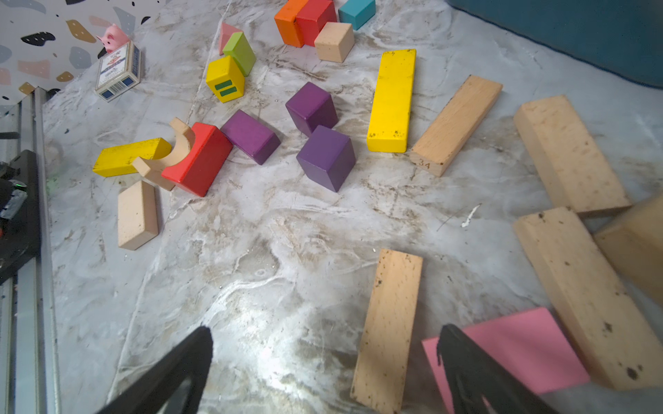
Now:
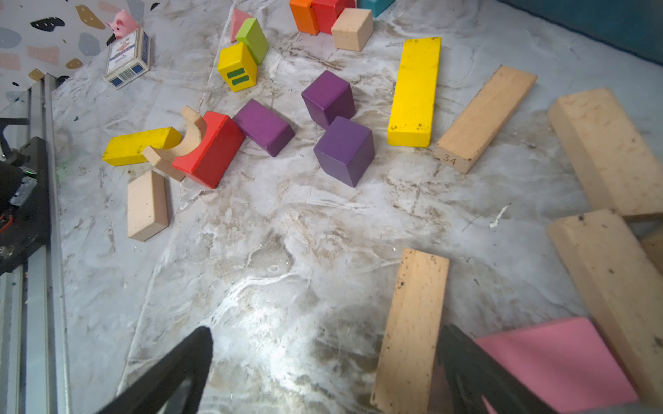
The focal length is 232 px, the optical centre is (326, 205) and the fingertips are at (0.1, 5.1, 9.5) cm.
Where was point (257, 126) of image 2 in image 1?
[244, 135]
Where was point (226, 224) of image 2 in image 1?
[215, 231]
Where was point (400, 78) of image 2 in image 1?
[378, 88]
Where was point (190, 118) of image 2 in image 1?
[179, 129]
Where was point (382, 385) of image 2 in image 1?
[361, 379]
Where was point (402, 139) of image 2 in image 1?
[380, 145]
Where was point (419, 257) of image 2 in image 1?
[395, 256]
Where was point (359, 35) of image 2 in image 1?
[341, 47]
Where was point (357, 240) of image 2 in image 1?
[339, 242]
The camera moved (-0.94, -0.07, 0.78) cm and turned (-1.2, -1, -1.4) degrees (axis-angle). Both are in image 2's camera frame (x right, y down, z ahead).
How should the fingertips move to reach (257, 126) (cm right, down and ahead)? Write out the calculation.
Same point in image 1: (244, 135)
Lens distortion: small
With the camera's turn undone = (244, 135) rotated by (1.2, 1, 1.4) degrees = (250, 128)
Shift in x = 250 - 257 = -7 px, too small to triangulate
Depth by eye ≈ 20.7 cm
Right of the camera ≈ -6.2 cm
Down from the camera ≈ -6.6 cm
Offset = (right, down, depth) - fingertips = (-6.2, -6.6, 20.7) - (0.1, 5.1, 9.5) = (-6.3, -11.7, 11.2) cm
Is that point where the fingertips would close? no
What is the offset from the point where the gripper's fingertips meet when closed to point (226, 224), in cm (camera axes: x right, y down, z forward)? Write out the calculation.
Same point in image 1: (215, 231)
Lens distortion: small
With the camera's turn undone = (215, 231) rotated by (1.2, 1, 1.4) degrees = (220, 223)
Shift in x = 220 - 226 = -6 px, too small to triangulate
Depth by eye ≈ 19.4 cm
Right of the camera = (x - centre x) · depth / focal length = (226 - 326) · 19.4 / 232 = -8.4 cm
Down from the camera = (y - centre y) · depth / focal length = (224 - 205) · 19.4 / 232 = 1.6 cm
Offset = (right, down, depth) - fingertips = (-8.4, 1.6, 19.4) - (0.1, 5.1, 9.5) = (-8.5, -3.5, 9.9) cm
Is that point where the fingertips would close? no
